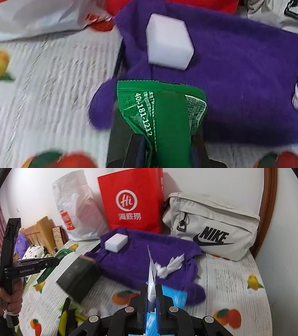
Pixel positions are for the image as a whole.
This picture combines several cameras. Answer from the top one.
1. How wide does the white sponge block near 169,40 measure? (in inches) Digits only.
2.4
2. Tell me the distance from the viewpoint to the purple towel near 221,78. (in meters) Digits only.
0.325
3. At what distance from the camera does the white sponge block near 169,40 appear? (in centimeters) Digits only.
29.5
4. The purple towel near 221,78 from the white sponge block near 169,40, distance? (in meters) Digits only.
0.089
